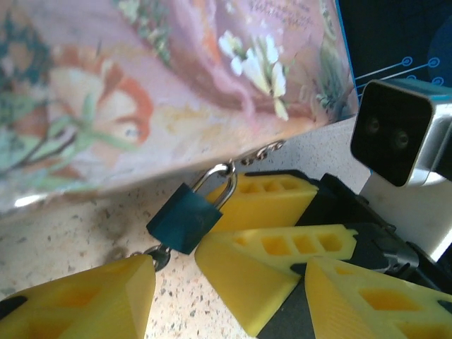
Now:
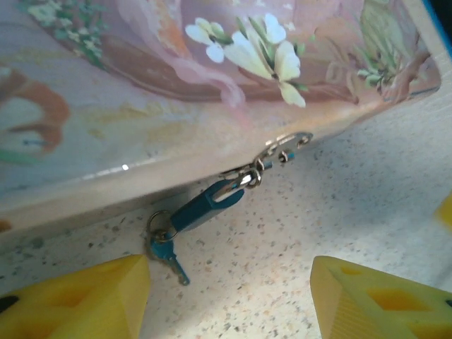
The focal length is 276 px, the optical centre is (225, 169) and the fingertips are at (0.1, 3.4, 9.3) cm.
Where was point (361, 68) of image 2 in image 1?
[319, 92]
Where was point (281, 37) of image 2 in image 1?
[275, 58]
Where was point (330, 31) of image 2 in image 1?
[303, 58]
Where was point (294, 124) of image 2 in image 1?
[281, 134]
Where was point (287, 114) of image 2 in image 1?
[277, 125]
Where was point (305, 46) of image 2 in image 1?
[289, 69]
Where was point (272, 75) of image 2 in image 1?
[270, 91]
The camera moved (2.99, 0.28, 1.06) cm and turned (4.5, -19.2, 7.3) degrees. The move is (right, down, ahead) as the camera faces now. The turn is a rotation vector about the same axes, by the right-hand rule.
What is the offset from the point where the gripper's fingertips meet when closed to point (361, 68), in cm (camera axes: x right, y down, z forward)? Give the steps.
Match in image 1: (319, 92)
Lens distortion: small
Without the rotation = (319, 92) rotated by (-4.5, 19.2, -7.3) degrees = (424, 83)
Shift in x = 424 − 361 = 63 px
Pixels from centre = 424 − 225 = 199 px
Depth = (focal length × move right − pixels from centre × move ahead) / shift = (276 × 2.99 − 199 × 1.06) / 63 = (825.24 − 210.94) / 63 = 614.3 / 63 = 9.8 cm
Right of the camera = (x − centre x) × depth / focal length = (361 − 225) × 9.8 / 276 = 4.8 cm
Down from the camera = (y − centre y) × depth / focal length = (68 − 169) × 9.8 / 276 = -3.6 cm
From the fingertips = (right, down, depth) − fingertips = (4.8, -3.6, 9.8) − (0.1, 3.4, 9.3) = (4.7, -7.0, 0.5) cm
Would closing now pinch that exact spot? no
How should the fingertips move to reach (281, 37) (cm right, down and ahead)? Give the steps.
Match in image 1: (275, 58)
Lens distortion: small
Without the rotation = (275, 58) rotated by (-4.5, 19.2, -7.3) degrees = (362, 59)
Shift in x = 362 − 281 = 81 px
Pixels from centre = 362 − 225 = 137 px
Depth = (focal length × move right − pixels from centre × move ahead) / shift = (276 × 2.99 − 137 × 1.06) / 81 = (825.24 − 145.22) / 81 = 680.02 / 81 = 8.4 cm
Right of the camera = (x − centre x) × depth / focal length = (281 − 225) × 8.4 / 276 = 1.7 cm
Down from the camera = (y − centre y) × depth / focal length = (37 − 169) × 8.4 / 276 = -4.0 cm
From the fingertips = (right, down, depth) − fingertips = (1.7, -4.0, 8.4) − (0.1, 3.4, 9.3) = (1.6, -7.4, -0.9) cm
Would closing now pinch that exact spot? no
